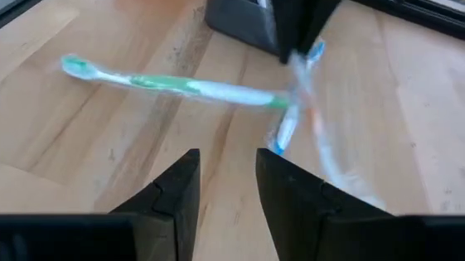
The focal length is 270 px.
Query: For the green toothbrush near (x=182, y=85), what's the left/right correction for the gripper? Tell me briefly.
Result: 2.9 centimetres left, more or less.
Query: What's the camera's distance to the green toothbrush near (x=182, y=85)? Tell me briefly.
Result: Around 24.3 centimetres.
